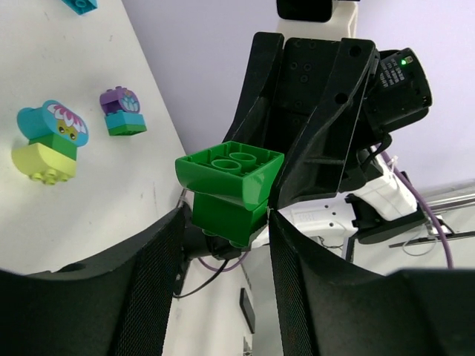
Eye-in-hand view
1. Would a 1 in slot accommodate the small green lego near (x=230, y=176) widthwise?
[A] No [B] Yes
A
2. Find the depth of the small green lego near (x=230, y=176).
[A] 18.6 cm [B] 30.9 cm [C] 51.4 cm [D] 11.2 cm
D
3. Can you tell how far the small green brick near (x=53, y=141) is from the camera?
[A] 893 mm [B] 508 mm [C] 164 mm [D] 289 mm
D
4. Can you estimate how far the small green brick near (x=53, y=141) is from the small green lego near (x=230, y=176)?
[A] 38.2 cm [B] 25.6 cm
B
